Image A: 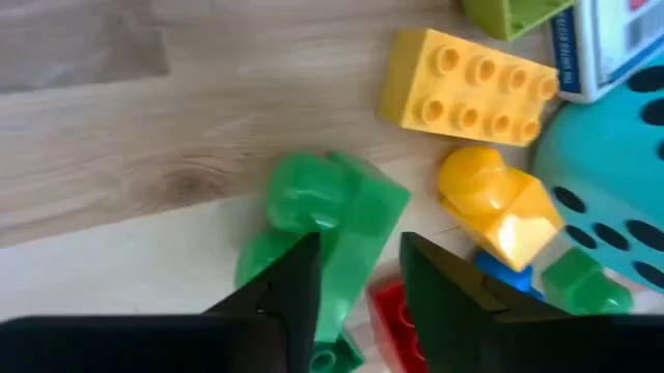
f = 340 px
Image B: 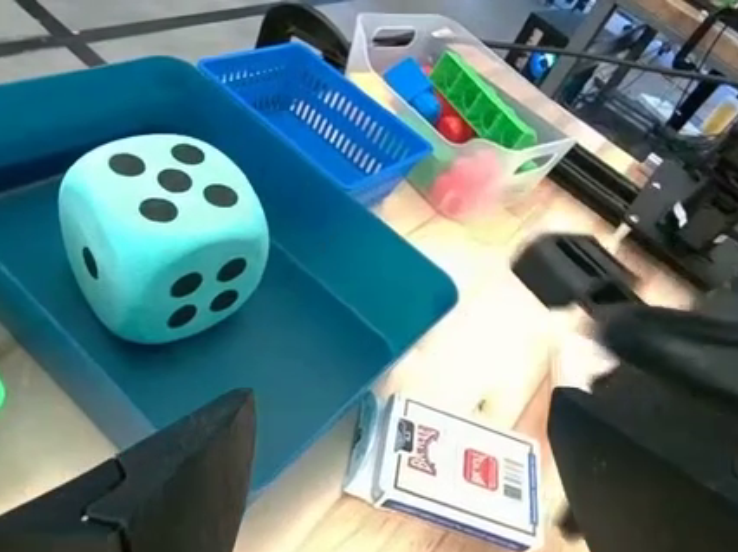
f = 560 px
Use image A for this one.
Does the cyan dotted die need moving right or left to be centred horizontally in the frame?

left

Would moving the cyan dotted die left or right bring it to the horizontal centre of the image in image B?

right

